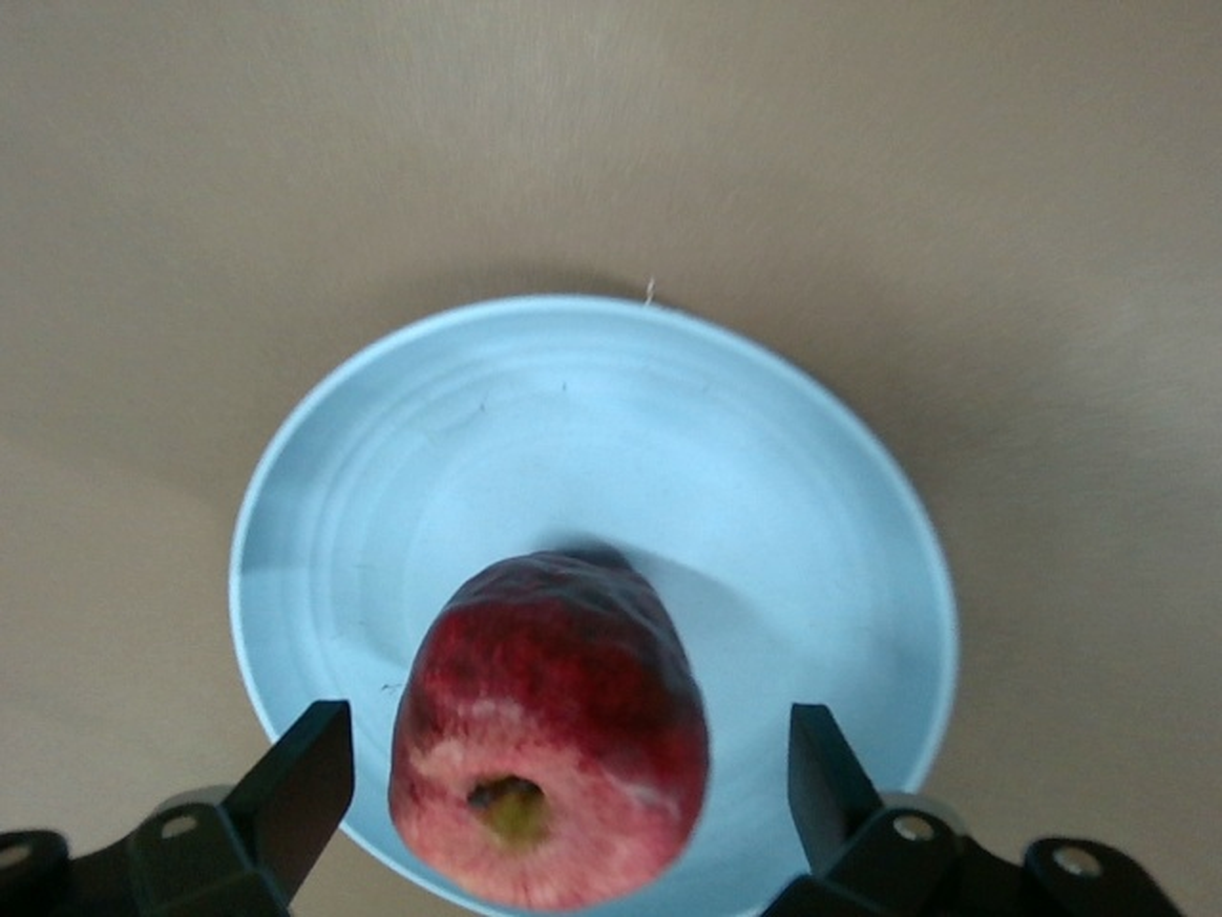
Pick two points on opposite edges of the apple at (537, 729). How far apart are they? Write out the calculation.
Real size ≈ 6.5 cm
Endpoints: (394, 729), (707, 729)
Size in pixels = 707 − 394 = 313 px
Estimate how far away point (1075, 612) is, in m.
0.205
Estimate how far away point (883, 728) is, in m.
0.205
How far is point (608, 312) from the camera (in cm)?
17.3
